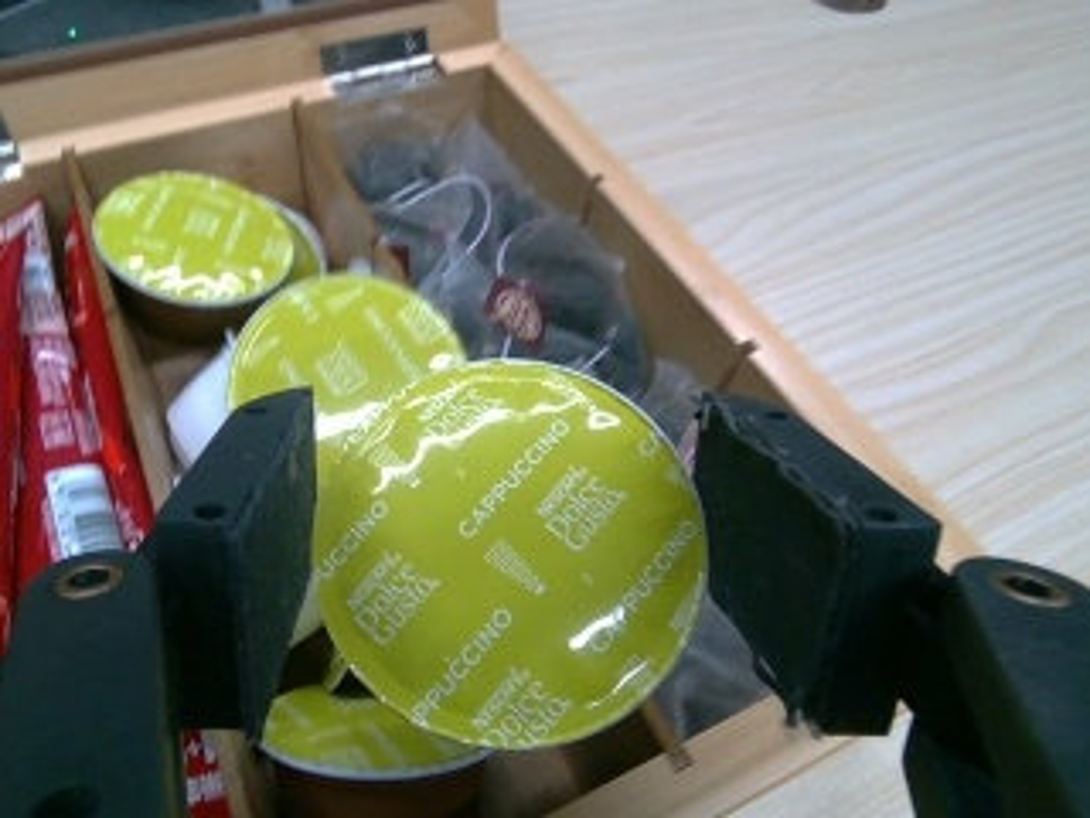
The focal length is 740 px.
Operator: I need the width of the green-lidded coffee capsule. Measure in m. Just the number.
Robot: 0.045
